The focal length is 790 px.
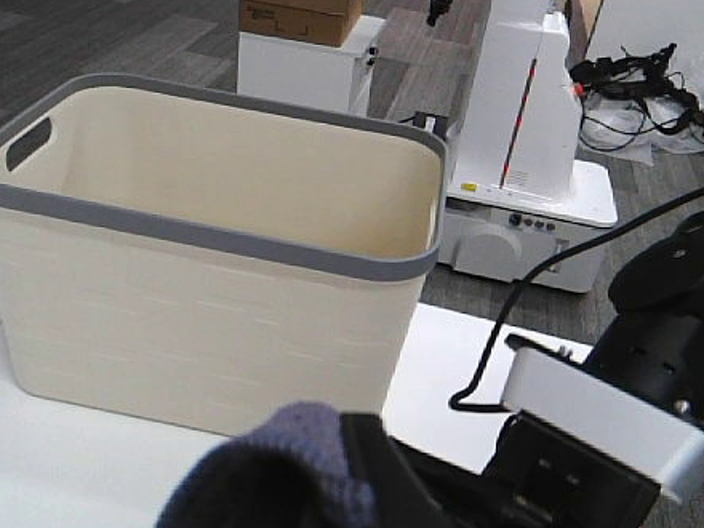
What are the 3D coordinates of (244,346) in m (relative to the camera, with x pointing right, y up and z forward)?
(-0.083, -0.063, 0.603)

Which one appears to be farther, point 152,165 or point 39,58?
point 39,58

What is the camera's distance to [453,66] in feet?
12.596

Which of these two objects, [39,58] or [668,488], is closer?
[668,488]

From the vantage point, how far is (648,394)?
400 millimetres

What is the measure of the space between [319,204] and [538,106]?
1470 mm

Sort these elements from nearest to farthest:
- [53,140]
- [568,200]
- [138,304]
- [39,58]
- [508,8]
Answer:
1. [138,304]
2. [53,140]
3. [508,8]
4. [568,200]
5. [39,58]

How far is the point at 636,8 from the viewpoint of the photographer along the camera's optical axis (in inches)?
141.22

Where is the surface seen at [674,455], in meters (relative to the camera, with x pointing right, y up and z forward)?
(0.147, -0.087, 0.368)

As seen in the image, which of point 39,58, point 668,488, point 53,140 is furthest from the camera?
point 39,58

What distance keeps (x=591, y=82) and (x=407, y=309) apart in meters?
3.228

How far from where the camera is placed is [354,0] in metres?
2.174

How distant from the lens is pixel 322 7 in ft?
6.811

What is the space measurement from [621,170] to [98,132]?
2699mm

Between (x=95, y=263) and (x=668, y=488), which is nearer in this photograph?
(x=668, y=488)

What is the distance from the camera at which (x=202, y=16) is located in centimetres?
408.0

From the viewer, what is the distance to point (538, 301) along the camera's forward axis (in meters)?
2.242

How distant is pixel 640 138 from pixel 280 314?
3102 mm

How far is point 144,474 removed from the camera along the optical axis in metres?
0.618

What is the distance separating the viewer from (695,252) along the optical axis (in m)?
0.426

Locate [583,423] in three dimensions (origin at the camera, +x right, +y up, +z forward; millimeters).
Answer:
(111, -77, 385)

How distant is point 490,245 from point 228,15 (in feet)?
8.343

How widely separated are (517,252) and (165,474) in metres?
1.708
